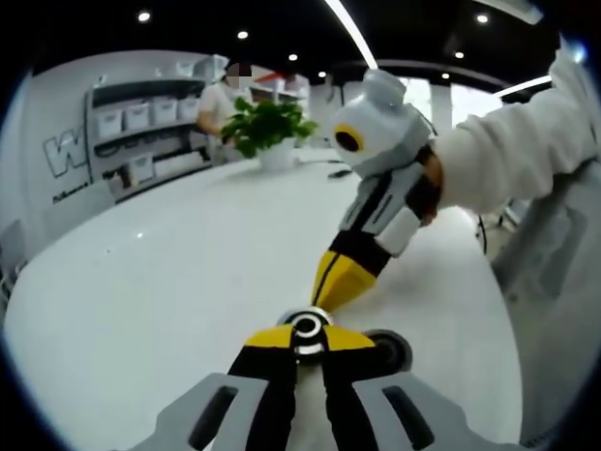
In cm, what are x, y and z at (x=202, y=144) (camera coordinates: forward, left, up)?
(248.8, 136.6, 113.2)

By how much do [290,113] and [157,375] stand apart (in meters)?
0.765

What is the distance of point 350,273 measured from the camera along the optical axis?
5.68 inches

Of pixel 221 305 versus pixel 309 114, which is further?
pixel 309 114

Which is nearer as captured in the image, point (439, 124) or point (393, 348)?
point (393, 348)

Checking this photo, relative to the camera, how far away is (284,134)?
0.681m

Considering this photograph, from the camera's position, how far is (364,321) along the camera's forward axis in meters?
0.145

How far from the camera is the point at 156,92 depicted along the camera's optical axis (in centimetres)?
157.2

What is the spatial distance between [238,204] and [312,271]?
28.2cm

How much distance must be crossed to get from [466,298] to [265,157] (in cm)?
74.6

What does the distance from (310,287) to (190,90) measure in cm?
291.1

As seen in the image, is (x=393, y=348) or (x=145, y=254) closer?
(x=393, y=348)

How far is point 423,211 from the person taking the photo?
140mm

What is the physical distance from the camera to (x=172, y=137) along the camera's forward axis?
2.134m

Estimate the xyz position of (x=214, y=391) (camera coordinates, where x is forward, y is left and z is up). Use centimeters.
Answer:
(4.7, 2.9, -5.4)

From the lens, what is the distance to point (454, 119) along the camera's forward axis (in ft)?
11.240

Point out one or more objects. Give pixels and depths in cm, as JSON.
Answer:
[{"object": "green leafy plant", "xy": [267, 125], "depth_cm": 65.7}, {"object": "white pot", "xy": [278, 159], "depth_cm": 74.5}]

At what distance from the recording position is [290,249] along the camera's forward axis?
255 mm
